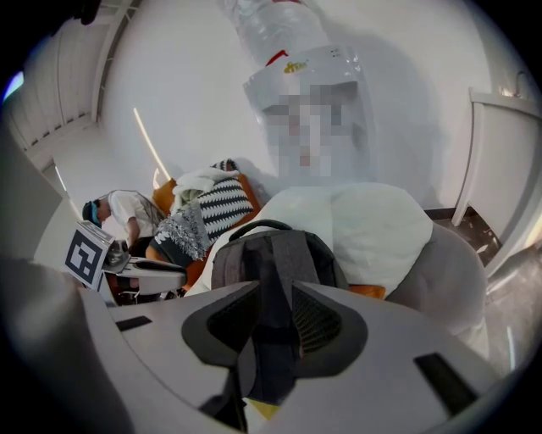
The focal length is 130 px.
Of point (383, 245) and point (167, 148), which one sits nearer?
point (383, 245)

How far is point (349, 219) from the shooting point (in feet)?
0.816

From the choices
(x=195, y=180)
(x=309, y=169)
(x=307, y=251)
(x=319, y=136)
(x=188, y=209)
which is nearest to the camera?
(x=307, y=251)

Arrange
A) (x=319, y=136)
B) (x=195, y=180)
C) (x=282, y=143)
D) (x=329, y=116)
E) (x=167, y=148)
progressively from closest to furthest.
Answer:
(x=329, y=116) < (x=319, y=136) < (x=282, y=143) < (x=195, y=180) < (x=167, y=148)

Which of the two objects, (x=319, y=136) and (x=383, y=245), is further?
(x=319, y=136)

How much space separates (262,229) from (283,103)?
0.307 meters

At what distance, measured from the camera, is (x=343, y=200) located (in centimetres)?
26.0

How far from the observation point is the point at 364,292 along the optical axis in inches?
8.84

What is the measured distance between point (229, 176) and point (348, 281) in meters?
0.680

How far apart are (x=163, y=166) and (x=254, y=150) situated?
103.8 cm

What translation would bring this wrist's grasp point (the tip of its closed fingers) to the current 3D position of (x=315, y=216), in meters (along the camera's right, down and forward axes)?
(0.101, -0.055, 0.178)

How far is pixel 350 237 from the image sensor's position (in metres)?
0.246

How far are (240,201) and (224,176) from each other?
0.157 meters

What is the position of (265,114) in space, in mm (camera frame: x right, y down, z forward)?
(-23, -269, 280)

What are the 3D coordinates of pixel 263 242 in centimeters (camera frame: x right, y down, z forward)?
(-2.0, 4.6, 23.7)

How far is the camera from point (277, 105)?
255 millimetres

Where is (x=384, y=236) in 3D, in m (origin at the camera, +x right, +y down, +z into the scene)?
(0.219, 0.038, 0.207)

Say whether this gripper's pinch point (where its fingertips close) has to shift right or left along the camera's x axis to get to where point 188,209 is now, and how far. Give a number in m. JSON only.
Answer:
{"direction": "left", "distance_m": 0.328}

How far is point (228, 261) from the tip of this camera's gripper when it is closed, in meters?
0.161

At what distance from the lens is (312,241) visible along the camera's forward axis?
0.214 meters

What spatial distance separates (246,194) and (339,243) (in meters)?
0.591

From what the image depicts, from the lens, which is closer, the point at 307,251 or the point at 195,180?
the point at 307,251

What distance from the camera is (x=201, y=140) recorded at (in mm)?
696

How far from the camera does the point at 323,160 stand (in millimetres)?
328

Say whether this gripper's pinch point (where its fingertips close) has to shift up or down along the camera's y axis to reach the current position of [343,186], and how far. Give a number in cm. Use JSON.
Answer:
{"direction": "up", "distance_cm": 12.4}

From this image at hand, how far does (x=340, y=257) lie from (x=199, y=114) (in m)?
0.987

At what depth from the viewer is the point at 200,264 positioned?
1.415ft
